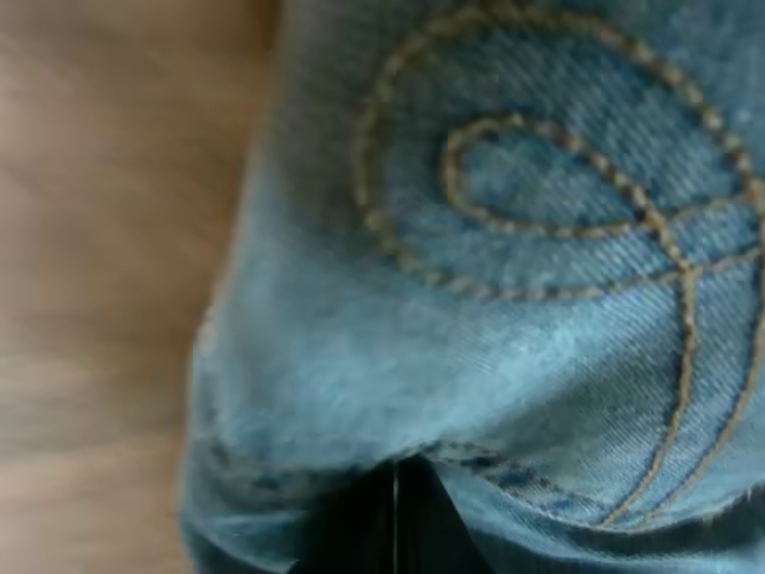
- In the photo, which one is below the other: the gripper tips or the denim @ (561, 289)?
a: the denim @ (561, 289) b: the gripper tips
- b
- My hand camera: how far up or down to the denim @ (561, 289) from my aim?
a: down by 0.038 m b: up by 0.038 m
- b
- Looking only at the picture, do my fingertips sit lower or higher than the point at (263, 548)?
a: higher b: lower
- a
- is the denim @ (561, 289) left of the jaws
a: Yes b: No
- b
